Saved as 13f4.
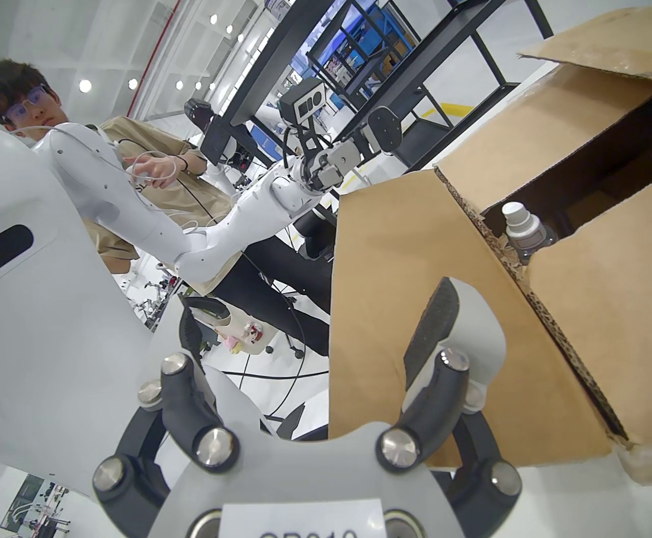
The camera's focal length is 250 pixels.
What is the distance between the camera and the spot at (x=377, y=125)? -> 0.347 m.
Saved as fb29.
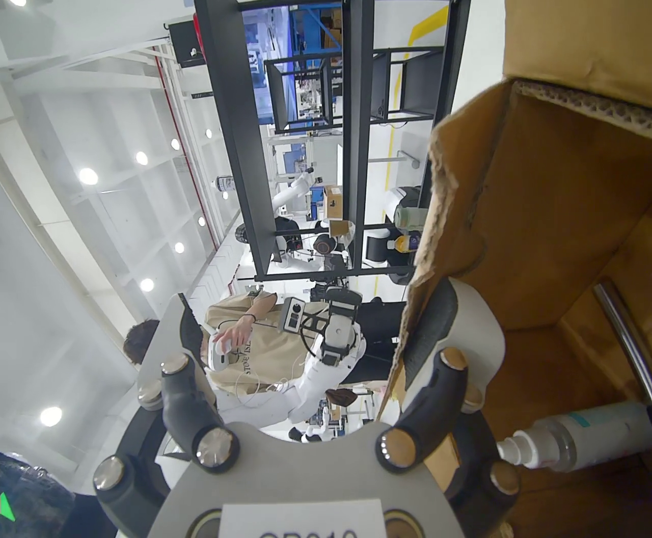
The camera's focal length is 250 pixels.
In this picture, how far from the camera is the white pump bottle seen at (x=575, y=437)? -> 0.154 m.
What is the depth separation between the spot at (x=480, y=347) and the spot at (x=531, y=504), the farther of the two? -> 0.085 m.
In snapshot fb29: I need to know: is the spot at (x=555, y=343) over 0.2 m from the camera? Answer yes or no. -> Yes.
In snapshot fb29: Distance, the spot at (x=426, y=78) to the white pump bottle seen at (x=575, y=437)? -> 1.981 m.
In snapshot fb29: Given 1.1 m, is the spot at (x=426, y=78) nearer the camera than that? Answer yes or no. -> No.
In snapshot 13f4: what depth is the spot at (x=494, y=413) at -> 0.120 m.
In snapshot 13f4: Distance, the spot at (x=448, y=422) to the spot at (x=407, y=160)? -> 2.077 m.
